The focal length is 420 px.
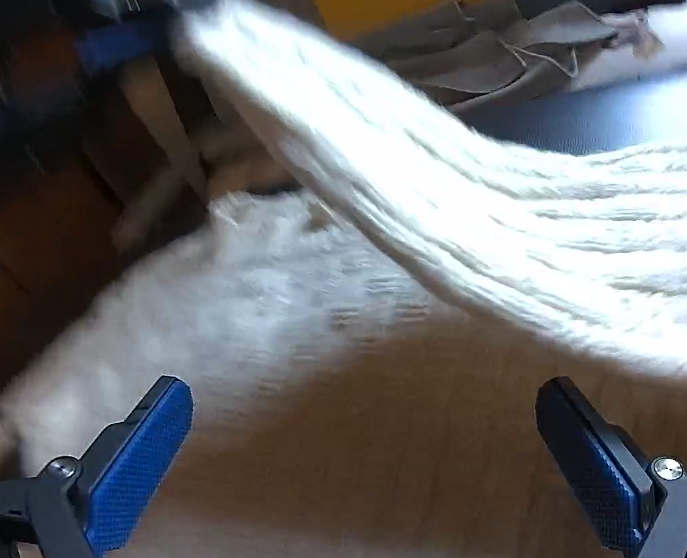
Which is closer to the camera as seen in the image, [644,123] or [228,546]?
[228,546]

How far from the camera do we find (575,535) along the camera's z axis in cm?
9.4

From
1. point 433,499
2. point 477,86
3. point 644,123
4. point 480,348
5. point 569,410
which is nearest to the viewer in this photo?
point 569,410

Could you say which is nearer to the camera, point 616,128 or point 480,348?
point 480,348

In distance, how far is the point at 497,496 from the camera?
0.117 meters

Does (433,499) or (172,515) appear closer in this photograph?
(433,499)

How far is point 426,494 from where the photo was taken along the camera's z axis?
130 mm

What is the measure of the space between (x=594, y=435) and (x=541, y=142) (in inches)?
9.26

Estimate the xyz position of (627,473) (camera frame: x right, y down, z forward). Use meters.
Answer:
(0.056, 0.040, 0.062)

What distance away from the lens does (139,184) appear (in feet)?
4.346

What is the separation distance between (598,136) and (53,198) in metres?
1.323

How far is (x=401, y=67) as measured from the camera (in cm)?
63.9

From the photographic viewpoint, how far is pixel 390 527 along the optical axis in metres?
0.126

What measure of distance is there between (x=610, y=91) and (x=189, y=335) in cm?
36.8

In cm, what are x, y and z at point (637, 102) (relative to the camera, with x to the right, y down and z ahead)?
(21.7, -12.8, 22.9)

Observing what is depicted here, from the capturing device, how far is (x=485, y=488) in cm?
12.2

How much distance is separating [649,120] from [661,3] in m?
0.548

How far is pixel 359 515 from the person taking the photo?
0.136 m

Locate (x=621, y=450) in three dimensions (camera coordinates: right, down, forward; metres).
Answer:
(0.059, 0.038, 0.069)

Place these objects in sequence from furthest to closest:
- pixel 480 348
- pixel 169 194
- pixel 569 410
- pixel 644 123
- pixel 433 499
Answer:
pixel 169 194
pixel 644 123
pixel 480 348
pixel 433 499
pixel 569 410

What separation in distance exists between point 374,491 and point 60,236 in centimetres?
125.2

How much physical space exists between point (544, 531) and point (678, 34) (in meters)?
0.675

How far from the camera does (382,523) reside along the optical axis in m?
0.129
